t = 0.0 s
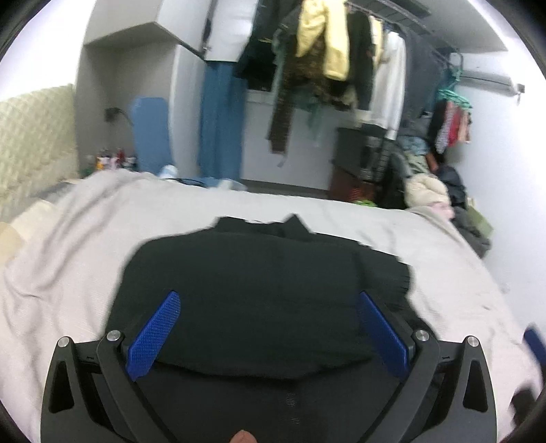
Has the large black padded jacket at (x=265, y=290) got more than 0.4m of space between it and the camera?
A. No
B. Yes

A

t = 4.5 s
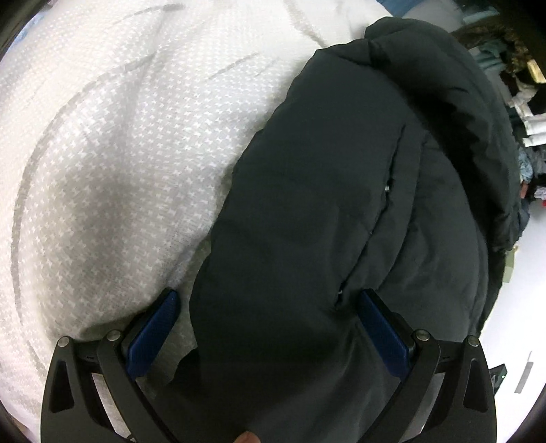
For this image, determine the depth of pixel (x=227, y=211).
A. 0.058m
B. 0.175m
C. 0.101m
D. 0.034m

C

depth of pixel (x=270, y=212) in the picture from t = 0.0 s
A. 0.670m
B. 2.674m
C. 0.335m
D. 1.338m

A

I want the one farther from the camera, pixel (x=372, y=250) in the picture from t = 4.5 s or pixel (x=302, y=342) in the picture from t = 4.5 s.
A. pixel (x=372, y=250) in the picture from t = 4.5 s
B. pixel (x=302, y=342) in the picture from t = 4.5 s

A

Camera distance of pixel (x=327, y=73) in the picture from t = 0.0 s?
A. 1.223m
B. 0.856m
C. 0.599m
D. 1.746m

B

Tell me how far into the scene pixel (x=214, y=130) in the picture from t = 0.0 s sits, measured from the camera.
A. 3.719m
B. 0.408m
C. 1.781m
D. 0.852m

C

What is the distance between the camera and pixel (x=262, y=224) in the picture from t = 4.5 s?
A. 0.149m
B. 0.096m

B

